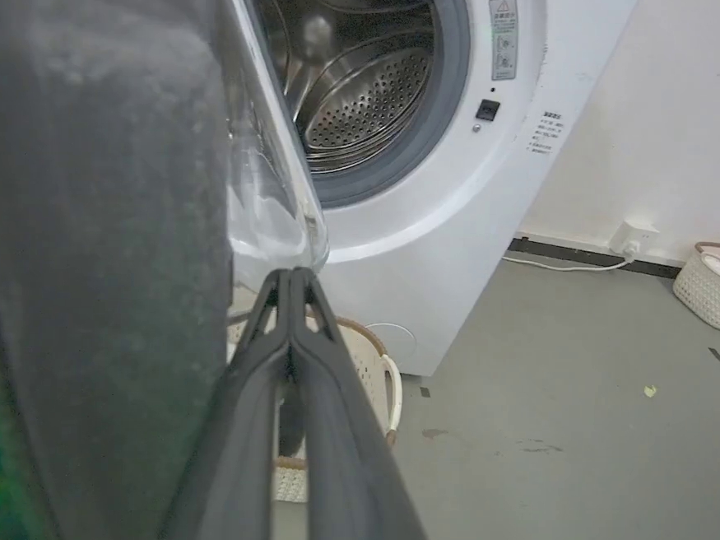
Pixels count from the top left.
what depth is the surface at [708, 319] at around 118.4 cm
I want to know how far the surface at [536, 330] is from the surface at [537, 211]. around 35.9 cm
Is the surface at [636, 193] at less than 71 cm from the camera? no
